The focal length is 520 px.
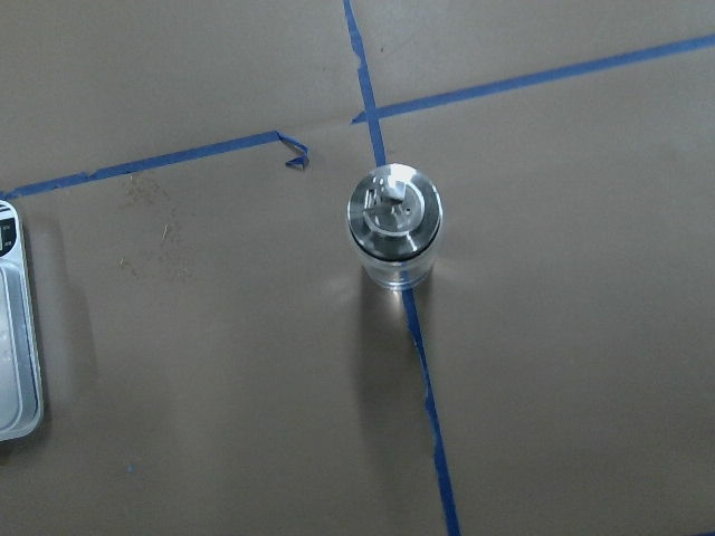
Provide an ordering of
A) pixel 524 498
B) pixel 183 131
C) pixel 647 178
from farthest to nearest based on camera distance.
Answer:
pixel 183 131
pixel 647 178
pixel 524 498

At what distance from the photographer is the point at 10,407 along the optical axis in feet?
1.442

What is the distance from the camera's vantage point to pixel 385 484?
424mm

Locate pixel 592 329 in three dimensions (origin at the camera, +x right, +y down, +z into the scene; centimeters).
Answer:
(19.5, 5.3, 43.0)

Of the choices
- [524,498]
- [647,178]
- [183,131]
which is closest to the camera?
[524,498]

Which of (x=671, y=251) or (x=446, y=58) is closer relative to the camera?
(x=671, y=251)

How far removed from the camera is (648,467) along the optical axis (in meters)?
0.413

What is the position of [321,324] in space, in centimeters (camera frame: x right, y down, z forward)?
(-3.2, 5.0, 44.5)

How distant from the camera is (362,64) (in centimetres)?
47.0

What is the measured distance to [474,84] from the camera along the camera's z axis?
0.461 metres

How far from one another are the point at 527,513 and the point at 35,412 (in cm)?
42.3

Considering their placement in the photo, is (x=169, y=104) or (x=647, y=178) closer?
(x=647, y=178)

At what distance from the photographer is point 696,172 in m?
0.440

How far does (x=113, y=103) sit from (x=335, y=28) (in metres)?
0.218

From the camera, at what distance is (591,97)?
0.453m

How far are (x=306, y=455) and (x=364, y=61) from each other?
349mm

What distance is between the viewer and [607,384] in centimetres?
42.4

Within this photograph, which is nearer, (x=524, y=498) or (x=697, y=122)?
(x=524, y=498)

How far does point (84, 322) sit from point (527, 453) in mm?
396

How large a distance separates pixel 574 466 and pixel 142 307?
0.388m

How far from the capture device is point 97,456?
44.2 centimetres

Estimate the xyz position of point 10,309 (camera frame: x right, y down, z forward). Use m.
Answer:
(-0.297, 0.037, 0.439)

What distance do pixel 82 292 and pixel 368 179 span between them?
12.32 inches
